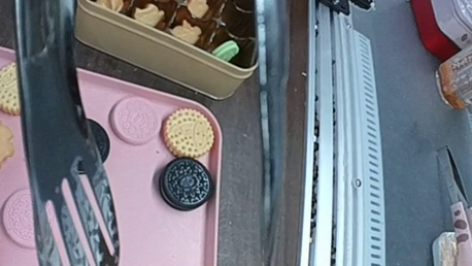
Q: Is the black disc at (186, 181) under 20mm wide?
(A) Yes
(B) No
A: (B)
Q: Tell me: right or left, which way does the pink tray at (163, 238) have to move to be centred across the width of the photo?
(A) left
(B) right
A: (B)
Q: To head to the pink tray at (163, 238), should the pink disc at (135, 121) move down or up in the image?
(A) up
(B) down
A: (B)
